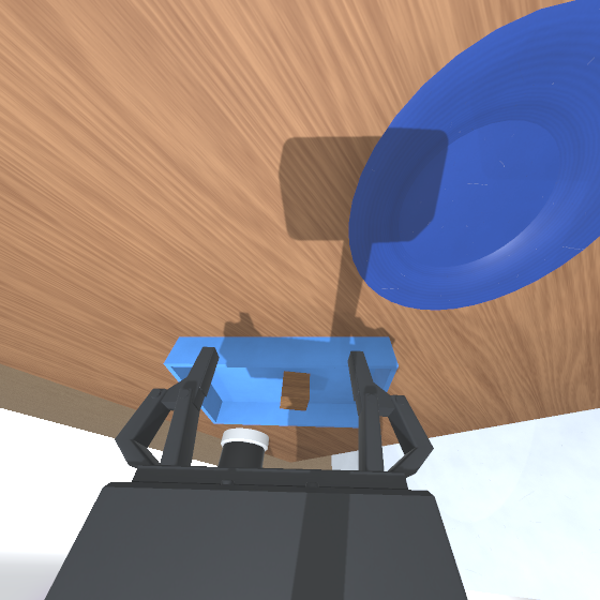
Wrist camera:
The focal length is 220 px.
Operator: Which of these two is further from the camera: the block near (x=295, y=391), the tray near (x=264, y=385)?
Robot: The tray
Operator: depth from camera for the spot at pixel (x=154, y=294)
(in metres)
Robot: ~0.191 metres
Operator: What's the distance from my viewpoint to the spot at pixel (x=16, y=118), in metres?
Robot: ~0.114 metres
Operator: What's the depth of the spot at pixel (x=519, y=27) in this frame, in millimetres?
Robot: ~78 millimetres
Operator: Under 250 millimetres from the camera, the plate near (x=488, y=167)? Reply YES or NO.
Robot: YES
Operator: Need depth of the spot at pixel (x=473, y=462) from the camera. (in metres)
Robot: ~0.477 metres
